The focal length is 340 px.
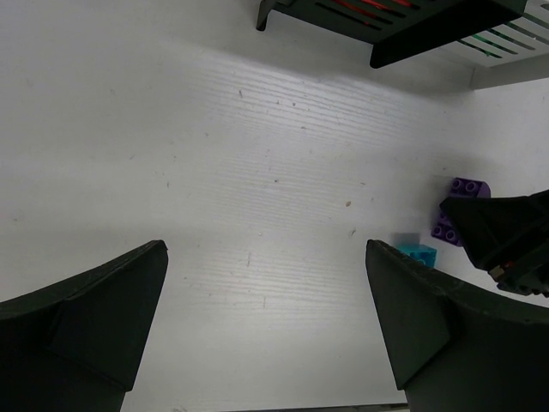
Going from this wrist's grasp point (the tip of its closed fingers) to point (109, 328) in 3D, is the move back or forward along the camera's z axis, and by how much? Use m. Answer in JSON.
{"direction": "back", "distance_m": 0.049}

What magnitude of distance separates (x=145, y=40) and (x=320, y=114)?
14.1cm

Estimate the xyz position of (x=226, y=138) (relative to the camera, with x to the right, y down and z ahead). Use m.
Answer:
(-0.039, -0.056, 0.260)

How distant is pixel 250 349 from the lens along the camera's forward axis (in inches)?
11.90

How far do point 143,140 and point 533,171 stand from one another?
39.3cm

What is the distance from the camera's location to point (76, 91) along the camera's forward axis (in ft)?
0.74

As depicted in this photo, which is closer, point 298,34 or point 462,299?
point 462,299

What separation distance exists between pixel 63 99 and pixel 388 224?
281 millimetres

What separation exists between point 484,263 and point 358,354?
0.15 meters

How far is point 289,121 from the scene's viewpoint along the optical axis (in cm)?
27.2

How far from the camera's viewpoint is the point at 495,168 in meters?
0.34

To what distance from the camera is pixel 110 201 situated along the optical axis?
9.64 inches

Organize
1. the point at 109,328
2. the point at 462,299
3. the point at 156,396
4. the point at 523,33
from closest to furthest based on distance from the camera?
the point at 462,299 < the point at 109,328 < the point at 523,33 < the point at 156,396

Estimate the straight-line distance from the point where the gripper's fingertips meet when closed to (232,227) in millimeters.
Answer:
130

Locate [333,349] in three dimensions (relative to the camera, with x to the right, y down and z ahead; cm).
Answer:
(5.5, 13.7, 32.9)

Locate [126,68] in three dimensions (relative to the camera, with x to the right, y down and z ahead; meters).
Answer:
(-0.105, -0.099, 0.231)

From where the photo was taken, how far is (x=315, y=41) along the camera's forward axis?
265mm

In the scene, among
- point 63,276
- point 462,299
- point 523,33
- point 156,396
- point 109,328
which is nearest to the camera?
point 462,299

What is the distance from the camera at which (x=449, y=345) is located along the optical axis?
0.08m

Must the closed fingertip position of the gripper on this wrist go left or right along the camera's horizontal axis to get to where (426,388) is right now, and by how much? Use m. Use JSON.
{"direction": "right", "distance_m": 0.047}

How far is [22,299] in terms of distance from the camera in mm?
85

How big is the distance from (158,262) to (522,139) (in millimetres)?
381

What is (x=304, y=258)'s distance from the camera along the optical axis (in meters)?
0.30

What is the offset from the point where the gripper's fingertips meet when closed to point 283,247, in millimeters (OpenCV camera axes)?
(11, 16, 142)

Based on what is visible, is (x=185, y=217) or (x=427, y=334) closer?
(x=427, y=334)

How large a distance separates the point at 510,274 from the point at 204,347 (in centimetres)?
24.8
